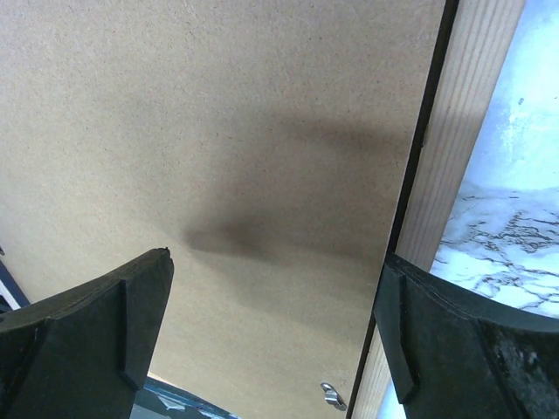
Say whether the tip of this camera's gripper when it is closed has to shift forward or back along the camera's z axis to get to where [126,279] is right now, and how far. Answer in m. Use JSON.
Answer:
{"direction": "back", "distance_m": 0.043}

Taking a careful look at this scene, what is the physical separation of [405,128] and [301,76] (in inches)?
1.48

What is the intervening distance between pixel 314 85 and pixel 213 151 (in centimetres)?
5.2

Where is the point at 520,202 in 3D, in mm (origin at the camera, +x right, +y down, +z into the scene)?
(91, -3, 129)

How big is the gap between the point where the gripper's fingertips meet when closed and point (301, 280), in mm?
27

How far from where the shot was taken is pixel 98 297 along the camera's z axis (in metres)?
0.091

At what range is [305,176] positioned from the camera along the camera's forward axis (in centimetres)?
13.3

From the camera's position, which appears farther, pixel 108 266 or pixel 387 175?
pixel 108 266

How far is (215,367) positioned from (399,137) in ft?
0.732

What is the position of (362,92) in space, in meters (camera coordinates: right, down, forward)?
(0.025, -0.037, 0.108)

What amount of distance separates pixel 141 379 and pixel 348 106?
0.116 m

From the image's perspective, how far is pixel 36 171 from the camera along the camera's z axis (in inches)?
7.86

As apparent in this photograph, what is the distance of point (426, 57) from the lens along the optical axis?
0.098 m

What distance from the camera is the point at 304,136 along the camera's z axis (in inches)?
4.83

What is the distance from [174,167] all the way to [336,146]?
0.247 feet

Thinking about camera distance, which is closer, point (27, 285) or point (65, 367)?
point (65, 367)

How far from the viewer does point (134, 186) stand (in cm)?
17.2

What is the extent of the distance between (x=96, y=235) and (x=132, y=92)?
112mm

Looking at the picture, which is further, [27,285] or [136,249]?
[27,285]

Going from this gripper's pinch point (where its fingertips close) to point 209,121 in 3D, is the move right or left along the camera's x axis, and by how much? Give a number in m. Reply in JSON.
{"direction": "left", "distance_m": 0.022}

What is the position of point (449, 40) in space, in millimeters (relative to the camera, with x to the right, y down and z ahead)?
(46, -47, 94)

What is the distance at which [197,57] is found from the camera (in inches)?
4.73

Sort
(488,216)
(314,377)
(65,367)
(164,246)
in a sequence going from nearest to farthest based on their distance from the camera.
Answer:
(65,367)
(488,216)
(164,246)
(314,377)

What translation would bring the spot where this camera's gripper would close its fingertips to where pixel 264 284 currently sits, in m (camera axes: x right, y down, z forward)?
(-0.003, 0.018, 0.029)

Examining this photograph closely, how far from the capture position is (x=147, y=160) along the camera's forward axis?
6.21 inches

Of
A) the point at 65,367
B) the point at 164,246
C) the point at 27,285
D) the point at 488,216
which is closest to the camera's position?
the point at 65,367

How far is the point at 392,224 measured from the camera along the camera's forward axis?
0.133 m
